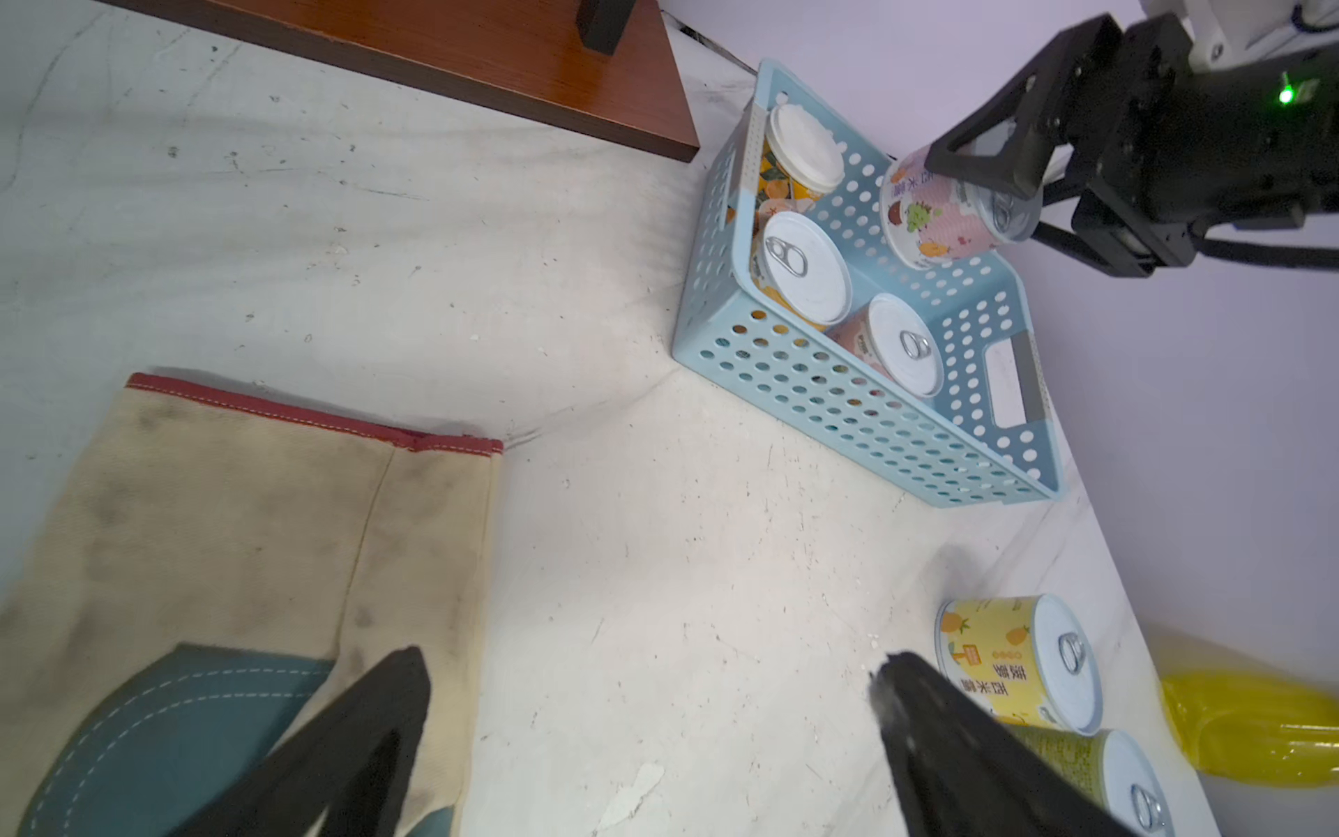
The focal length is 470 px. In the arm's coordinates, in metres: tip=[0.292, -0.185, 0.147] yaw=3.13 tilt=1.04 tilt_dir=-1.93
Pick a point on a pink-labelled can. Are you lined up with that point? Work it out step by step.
Pink-labelled can: pixel (886, 335)
Spot straight below the gripper: (501, 675)
Gap right in the picture ≈ 0.210 m
Gap up in the picture ≈ 0.188 m
Picture right, in the arm's axes = (cos(yaw), sin(yaw)) = (cos(3.13), sin(3.13)) = (-1.000, 0.012)
Picture up, in the arm's axes = (-sin(yaw), cos(yaw)) = (-0.012, -1.000)
Move = gap right × picture right + gap up × picture up = 0.210 × (-1.000, 0.012) + 0.188 × (-0.012, -1.000) = (-0.212, -0.185) m
New position = tip + move = (0.292, -0.185) + (-0.212, -0.185) = (0.080, -0.370) m
Length of the move = √((-0.212)² + (-0.185)²) = 0.281 m
Lined up (within 0.02 m)? 0.281 ≥ 0.02, so no
